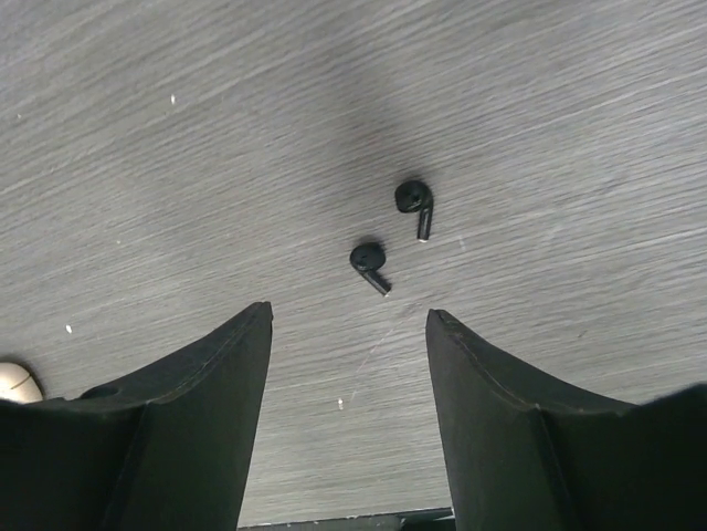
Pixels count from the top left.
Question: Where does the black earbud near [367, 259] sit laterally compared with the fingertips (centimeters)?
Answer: 0.9 centimeters to the right

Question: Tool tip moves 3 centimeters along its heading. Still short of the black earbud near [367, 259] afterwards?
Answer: Yes

